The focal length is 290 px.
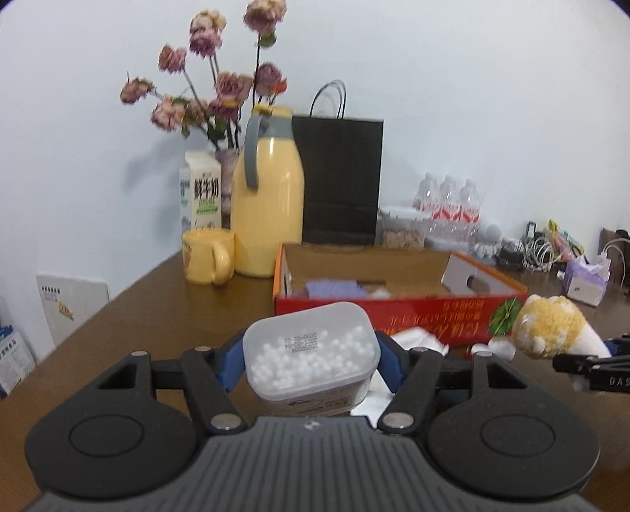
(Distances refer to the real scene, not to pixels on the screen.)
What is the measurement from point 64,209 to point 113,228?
0.823 ft

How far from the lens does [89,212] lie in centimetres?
74.1

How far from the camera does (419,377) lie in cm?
8.1

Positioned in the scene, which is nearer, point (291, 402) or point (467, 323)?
point (291, 402)

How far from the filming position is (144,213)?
2.467 ft

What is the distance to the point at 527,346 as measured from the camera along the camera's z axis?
0.199 m

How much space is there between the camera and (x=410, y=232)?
0.648 metres

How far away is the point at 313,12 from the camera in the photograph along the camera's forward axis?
1.946 feet

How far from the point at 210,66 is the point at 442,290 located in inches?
31.33

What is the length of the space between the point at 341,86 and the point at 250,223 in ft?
1.502

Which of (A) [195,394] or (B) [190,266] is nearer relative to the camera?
(A) [195,394]

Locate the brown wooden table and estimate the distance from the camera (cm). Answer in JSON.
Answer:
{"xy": [157, 315], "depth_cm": 36.3}

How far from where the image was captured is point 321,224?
663mm

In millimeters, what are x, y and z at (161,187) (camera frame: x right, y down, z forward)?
(-428, -215, 733)

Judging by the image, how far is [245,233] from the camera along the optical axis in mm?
518

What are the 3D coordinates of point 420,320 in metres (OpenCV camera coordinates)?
(0.116, 0.062, 0.300)

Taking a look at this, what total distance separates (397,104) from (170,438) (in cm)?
82.3
